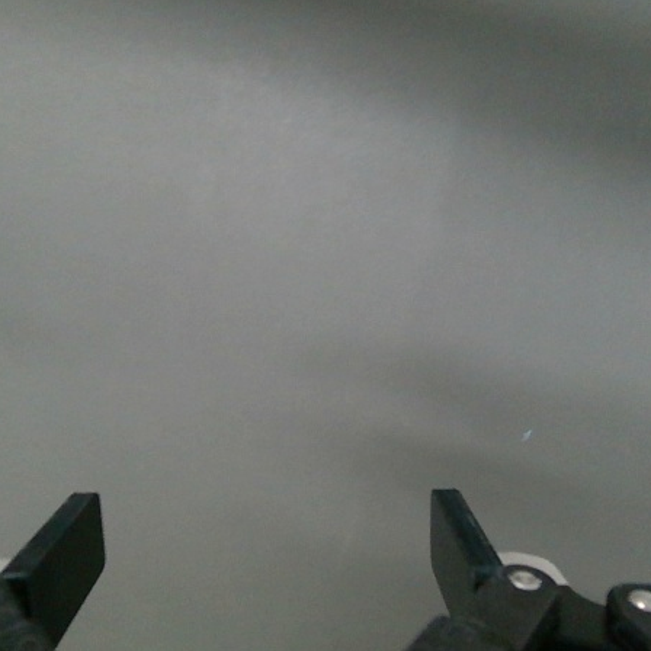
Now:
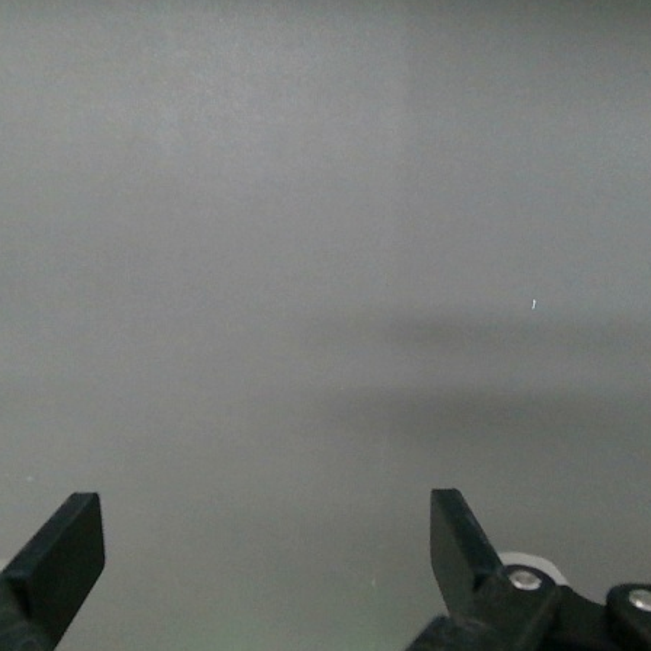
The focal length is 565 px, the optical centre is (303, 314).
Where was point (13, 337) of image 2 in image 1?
[8, 350]
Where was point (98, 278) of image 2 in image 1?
[103, 312]
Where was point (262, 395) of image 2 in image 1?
[238, 462]
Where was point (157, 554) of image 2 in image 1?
[100, 595]
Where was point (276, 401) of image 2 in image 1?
[251, 472]
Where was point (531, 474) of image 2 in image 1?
hidden
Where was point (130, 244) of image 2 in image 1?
[141, 287]
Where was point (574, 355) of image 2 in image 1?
[559, 493]
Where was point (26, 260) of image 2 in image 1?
[38, 280]
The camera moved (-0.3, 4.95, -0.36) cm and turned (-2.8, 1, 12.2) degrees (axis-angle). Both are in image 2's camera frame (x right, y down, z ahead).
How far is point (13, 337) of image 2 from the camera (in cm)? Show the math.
In image 1: (8, 350)
Lens distortion: small
Without the rotation = (8, 350) rotated by (2.8, -1, -12.2) degrees = (8, 386)
Disparity in y = 386 - 337 = 49 px
Pixels from centre = 386 - 314 = 72 px
Depth = (focal length · move down - pixels from centre · move ahead) / disparity = (565 · 4.95 - 72 · (-0.36)) / 49 = (2796.75 - (-25.92)) / 49 = 2822.67 / 49 = 57.6 cm
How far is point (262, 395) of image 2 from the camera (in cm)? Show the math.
In image 1: (238, 462)
Lens distortion: small
Without the rotation = (238, 462) rotated by (2.8, -1, -12.2) degrees = (258, 445)
Disparity in y = 445 - 395 = 50 px
Pixels from centre = 445 - 314 = 131 px
Depth = (focal length · move down - pixels from centre · move ahead) / disparity = (565 · 4.95 - 131 · (-0.36)) / 50 = (2796.75 - (-47.16)) / 50 = 2843.91 / 50 = 56.9 cm
